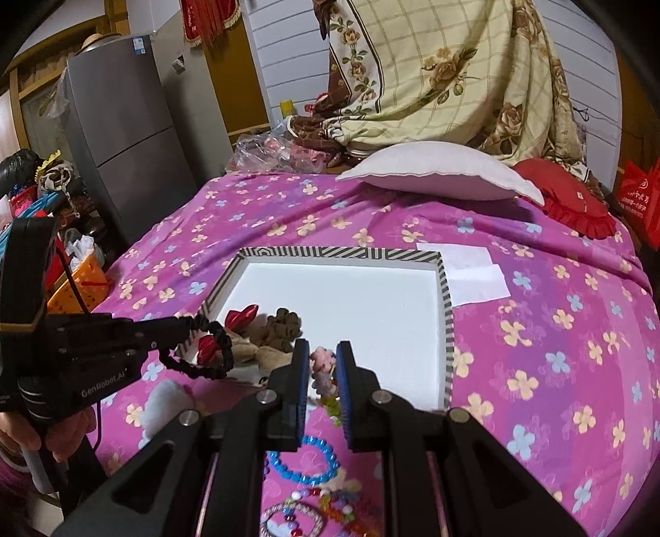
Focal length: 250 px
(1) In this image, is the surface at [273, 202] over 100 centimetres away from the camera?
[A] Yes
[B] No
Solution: [B] No
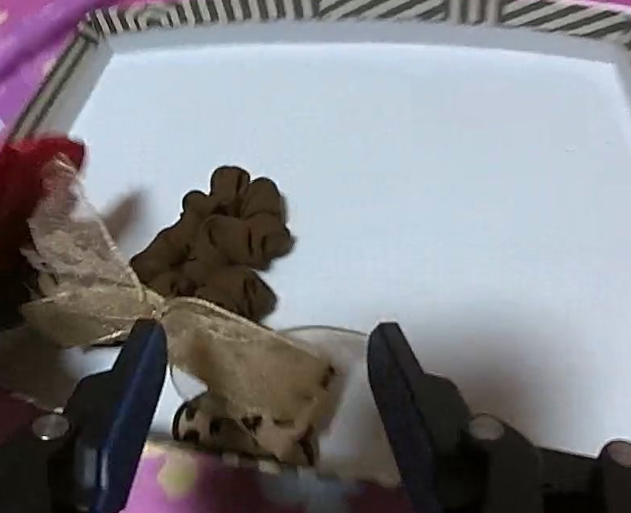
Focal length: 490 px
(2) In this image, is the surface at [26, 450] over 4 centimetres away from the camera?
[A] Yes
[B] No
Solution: [A] Yes
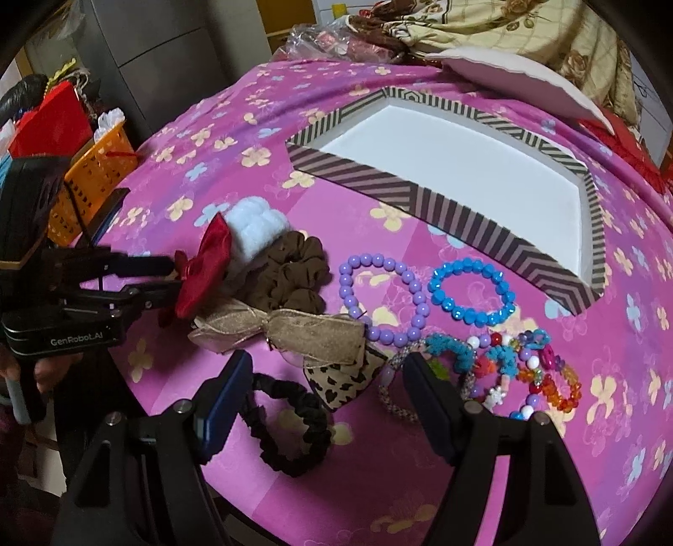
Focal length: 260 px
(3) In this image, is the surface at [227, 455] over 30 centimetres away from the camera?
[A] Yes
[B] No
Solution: [B] No
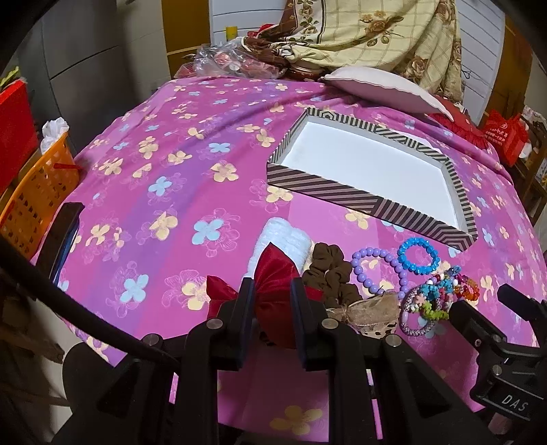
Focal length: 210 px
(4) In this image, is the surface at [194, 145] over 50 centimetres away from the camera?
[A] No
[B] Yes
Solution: [A] No
